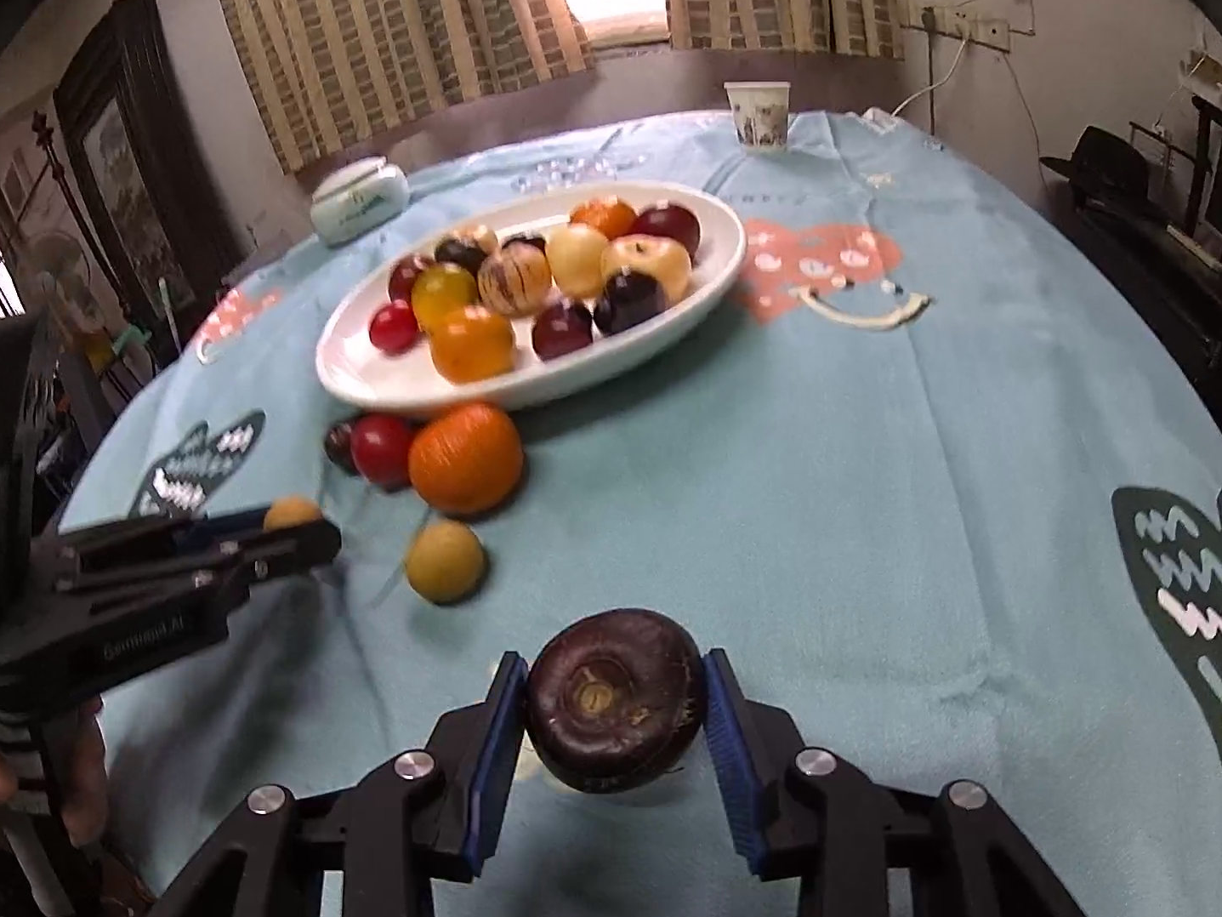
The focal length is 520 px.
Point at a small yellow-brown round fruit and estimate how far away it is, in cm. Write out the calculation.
Pixel: (446, 562)
Edge pixels: (423, 596), (468, 527)
Span in the image = √((468 − 423)² + (596 − 527)²) = 82 px
Physical span ≈ 2.8 cm
Distance = focal length × physical span ÷ span in the image = 520 × 2.8 ÷ 82 = 17.8 cm
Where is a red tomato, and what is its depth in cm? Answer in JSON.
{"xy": [380, 439], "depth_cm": 20.3}
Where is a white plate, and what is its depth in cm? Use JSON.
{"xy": [357, 374], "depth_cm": 26.4}
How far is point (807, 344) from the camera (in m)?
0.22
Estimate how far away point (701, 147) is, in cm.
46.2
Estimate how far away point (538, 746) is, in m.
0.10
